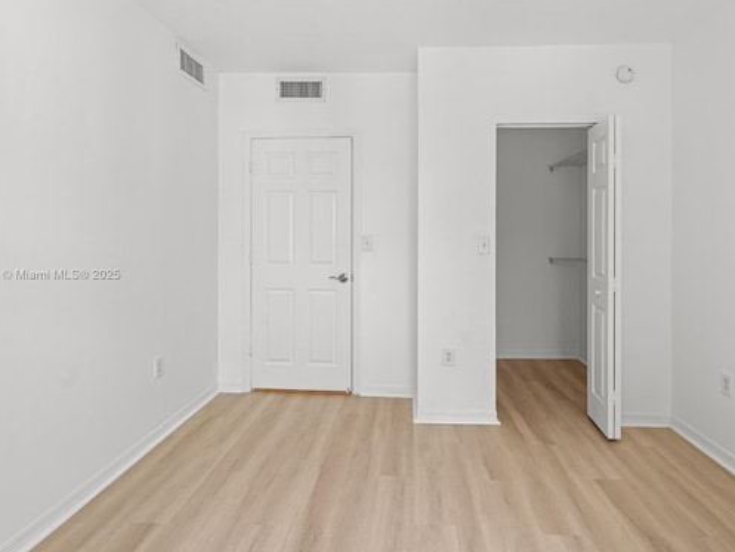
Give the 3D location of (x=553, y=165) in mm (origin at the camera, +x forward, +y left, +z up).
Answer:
(4898, -2052, 1217)

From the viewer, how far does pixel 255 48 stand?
11.4 feet

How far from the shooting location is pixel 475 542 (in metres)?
1.95

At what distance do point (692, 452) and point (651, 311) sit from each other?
0.94m

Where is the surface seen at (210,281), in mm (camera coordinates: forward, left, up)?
(3984, 1300, -49)

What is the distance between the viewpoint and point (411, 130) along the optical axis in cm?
386

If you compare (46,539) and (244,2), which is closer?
(46,539)

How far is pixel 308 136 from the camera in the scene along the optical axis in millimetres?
3999

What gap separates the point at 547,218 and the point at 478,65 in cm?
246

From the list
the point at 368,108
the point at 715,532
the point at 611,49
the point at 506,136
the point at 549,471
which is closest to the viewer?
the point at 715,532

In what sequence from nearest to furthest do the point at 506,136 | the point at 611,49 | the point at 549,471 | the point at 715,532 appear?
the point at 715,532 < the point at 549,471 < the point at 611,49 < the point at 506,136

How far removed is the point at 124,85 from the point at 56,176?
812 mm

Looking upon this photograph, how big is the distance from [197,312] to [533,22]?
317cm

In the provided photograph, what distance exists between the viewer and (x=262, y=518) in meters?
2.18

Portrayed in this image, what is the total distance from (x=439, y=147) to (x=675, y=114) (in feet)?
5.44

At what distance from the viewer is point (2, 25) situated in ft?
6.53

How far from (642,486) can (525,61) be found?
9.25ft

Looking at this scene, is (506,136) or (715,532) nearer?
(715,532)

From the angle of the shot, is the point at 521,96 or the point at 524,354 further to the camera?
the point at 524,354

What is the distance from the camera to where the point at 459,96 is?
3.27 metres

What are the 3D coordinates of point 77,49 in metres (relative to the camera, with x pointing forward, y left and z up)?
(2.41, 1.43, 1.12)

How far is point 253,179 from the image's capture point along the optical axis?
408 cm

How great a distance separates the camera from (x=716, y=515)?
6.76 ft
